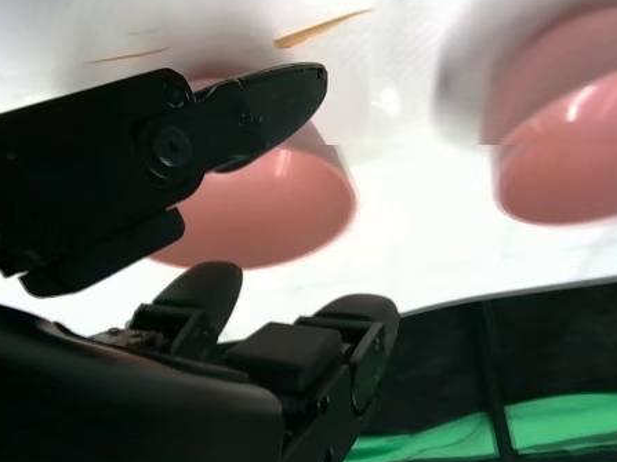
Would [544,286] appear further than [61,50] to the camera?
Yes

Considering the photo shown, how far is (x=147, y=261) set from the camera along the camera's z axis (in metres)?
0.420

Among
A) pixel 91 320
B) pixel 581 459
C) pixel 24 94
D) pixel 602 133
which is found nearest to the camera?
pixel 24 94

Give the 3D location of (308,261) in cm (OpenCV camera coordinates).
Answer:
(0.0, 2.6, 45.0)

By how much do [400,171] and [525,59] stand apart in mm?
107

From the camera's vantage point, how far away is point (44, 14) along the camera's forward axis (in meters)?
0.223

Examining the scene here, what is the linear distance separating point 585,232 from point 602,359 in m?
0.405

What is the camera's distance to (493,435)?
0.735 m

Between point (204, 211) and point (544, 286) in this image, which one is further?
point (544, 286)

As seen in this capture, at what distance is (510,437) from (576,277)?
11.92 inches

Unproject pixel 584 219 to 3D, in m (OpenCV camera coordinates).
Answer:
(0.152, -0.006, 0.302)

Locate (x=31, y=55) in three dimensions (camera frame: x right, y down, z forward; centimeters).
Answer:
(-12.1, -7.6, 23.9)

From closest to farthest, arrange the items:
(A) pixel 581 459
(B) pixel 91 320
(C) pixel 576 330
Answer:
(B) pixel 91 320, (C) pixel 576 330, (A) pixel 581 459

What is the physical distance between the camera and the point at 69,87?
25.9cm

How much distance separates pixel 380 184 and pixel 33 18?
0.709 ft

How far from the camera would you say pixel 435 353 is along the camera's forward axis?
0.829 metres

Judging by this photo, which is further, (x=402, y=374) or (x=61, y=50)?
(x=402, y=374)

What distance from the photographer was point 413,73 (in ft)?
0.909

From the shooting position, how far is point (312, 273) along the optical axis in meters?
0.471

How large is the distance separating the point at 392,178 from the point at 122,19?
0.620ft

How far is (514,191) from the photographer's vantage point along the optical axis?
0.285 meters

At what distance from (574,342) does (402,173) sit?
57.6cm

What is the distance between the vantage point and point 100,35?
0.236 metres
